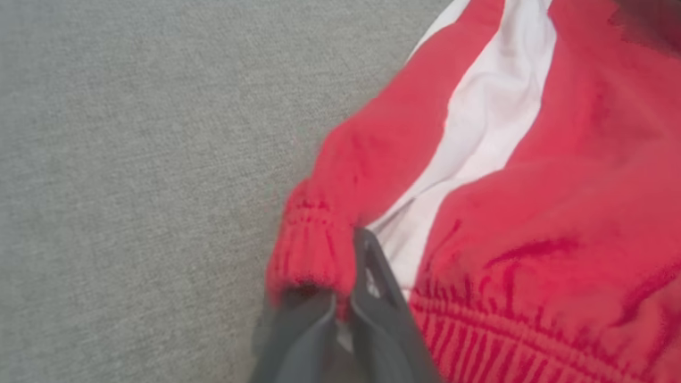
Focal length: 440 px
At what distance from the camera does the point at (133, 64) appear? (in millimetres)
Roughly 164 mm
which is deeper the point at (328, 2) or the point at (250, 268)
The point at (328, 2)
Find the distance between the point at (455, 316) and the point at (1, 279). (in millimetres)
Roughly 114 mm
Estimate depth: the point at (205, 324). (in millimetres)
Roughly 115 mm
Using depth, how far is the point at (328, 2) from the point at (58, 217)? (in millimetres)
Roughly 160 mm
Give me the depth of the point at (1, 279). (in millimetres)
Roughly 109 mm
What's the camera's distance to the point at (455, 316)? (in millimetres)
Roughly 105 mm
